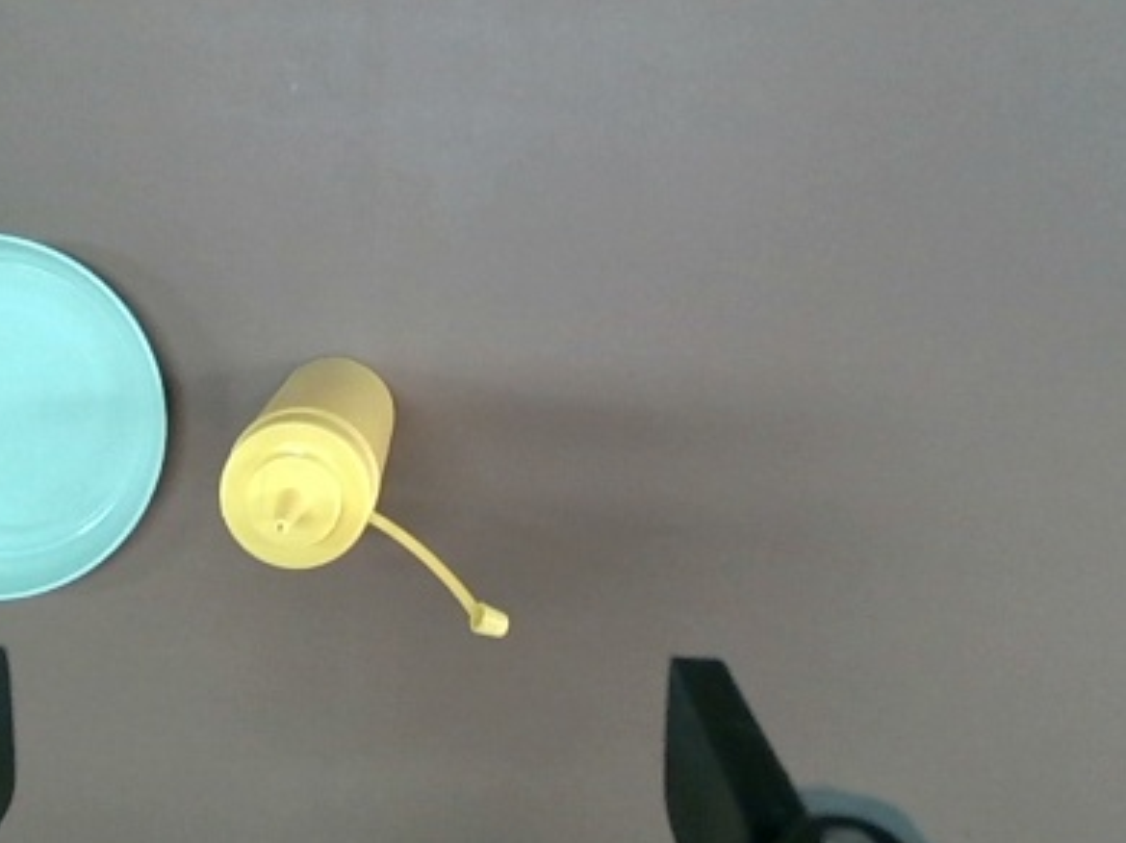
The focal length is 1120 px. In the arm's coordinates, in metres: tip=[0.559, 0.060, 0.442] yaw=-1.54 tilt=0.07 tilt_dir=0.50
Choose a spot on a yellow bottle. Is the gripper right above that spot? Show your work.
Yellow bottle: pixel (304, 474)
Where the gripper would land: (422, 346)
Error right in the image ≈ -0.043 m
Error up in the image ≈ -0.031 m
Image right, in the arm's axes = (cos(yaw), sin(yaw)) = (cos(-1.54), sin(-1.54)) = (0.031, -1.000)
Image up, in the arm's axes = (-sin(yaw), cos(yaw)) = (1.000, 0.031)
Move = error right × image right + error up × image up = -0.043 × (0.031, -1.000) + (-0.031) × (1.000, 0.031) = (-0.032, 0.042) m
New position = tip + move = (0.559, 0.060) + (-0.032, 0.042) = (0.527, 0.102) m
Length of the move = √((-0.032)² + 0.042²) = 0.053 m
Lined up (within 0.02 m)? 0.053 ≥ 0.02, so no
